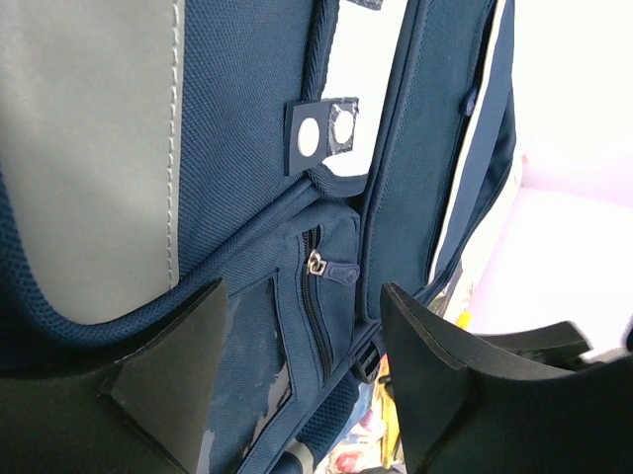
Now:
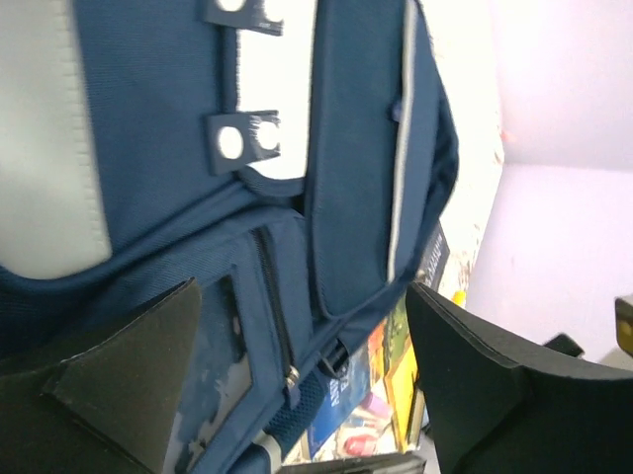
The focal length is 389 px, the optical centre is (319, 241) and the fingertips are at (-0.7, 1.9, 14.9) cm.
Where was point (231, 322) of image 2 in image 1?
[276, 330]
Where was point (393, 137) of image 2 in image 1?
[460, 133]
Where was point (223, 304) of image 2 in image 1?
[271, 311]
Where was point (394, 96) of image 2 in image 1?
[469, 86]
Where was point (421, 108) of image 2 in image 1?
[492, 100]
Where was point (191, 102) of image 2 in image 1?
[278, 88]
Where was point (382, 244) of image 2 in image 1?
[428, 246]
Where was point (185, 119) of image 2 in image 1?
[269, 110]
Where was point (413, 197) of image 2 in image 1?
[466, 197]
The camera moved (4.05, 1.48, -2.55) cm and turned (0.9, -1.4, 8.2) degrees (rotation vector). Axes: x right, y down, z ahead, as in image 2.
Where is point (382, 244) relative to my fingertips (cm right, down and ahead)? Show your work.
Same point in image 1: (428, 246)
Lens distortion: small
With the camera's turn undone = (428, 246) rotated by (-0.9, 1.4, -8.2) degrees = (438, 236)
Shift in x = 438 - 382 = 56 px
Pixels from centre = 438 - 319 = 119 px
Depth = (focal length · move right - pixels from centre · move ahead) / shift = (389 · 4.05 - 119 · (-2.55)) / 56 = (1575.45 - (-303.45)) / 56 = 1878.9 / 56 = 33.6 cm
Right of the camera = (x - centre x) · depth / focal length = (382 - 319) · 33.6 / 389 = 5.4 cm
Down from the camera = (y - centre y) · depth / focal length = (244 - 241) · 33.6 / 389 = 0.3 cm
From the fingertips = (right, down, depth) - fingertips = (5.4, 0.3, 33.6) - (-0.7, 1.9, 14.9) = (6.1, -1.6, 18.7) cm
Between the fingers? no
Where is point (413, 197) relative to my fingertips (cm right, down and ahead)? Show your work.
Same point in image 1: (466, 197)
Lens distortion: small
With the camera's turn undone = (466, 197) rotated by (-0.9, 1.4, -8.2) degrees = (469, 181)
Shift in x = 469 - 413 = 56 px
Pixels from centre = 469 - 319 = 150 px
Depth = (focal length · move right - pixels from centre · move ahead) / shift = (389 · 4.05 - 150 · (-2.55)) / 56 = (1575.45 - (-382.5)) / 56 = 1957.95 / 56 = 35.0 cm
Right of the camera = (x - centre x) · depth / focal length = (413 - 319) · 35.0 / 389 = 8.5 cm
Down from the camera = (y - centre y) · depth / focal length = (197 - 241) · 35.0 / 389 = -4.0 cm
From the fingertips = (right, down, depth) - fingertips = (8.5, -4.0, 35.0) - (-0.7, 1.9, 14.9) = (9.2, -5.9, 20.1) cm
Between the fingers? no
